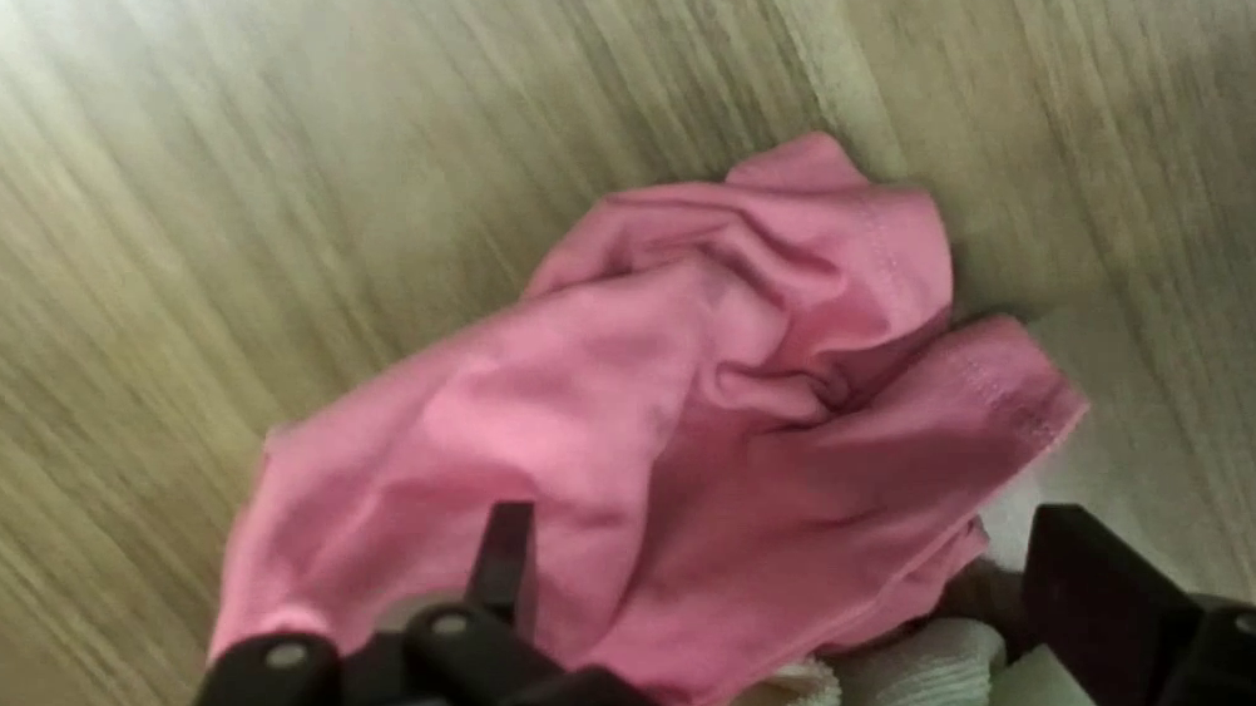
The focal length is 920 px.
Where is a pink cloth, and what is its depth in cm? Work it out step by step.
Position in the image: (742, 419)
Opposite edges: (496, 315), (757, 680)
Size in pixels = sqrt((757 - 496)^2 + (680 - 315)^2) = 449 px
Real size: about 9.7 cm
Distance from the camera = focal length * real size / size in pixels = 920 * 9.7 / 449 = 19.9 cm
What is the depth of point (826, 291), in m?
0.205
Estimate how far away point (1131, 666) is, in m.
0.130
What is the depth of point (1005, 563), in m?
0.257
